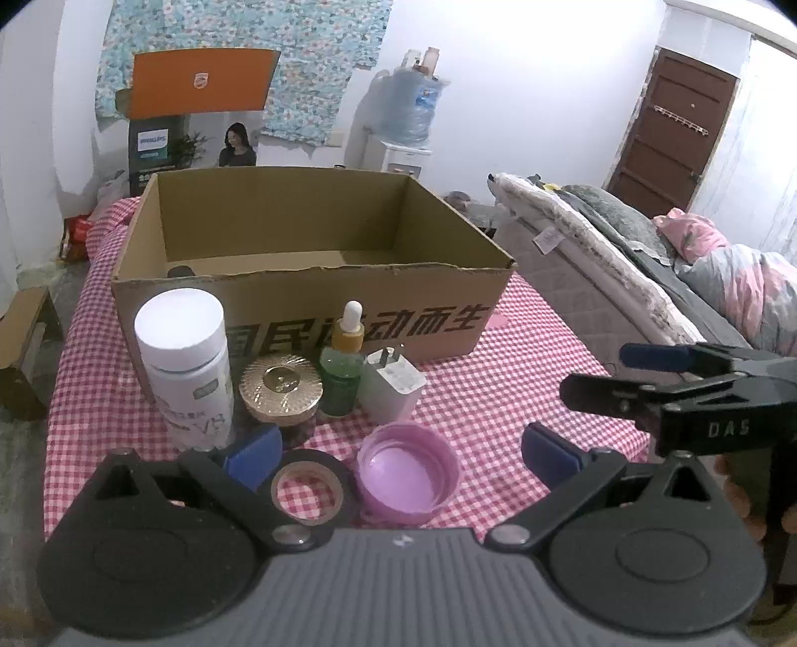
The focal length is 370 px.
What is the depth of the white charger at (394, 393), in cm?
27.9
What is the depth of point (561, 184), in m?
2.482
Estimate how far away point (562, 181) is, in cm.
246.5
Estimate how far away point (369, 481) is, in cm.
24.0
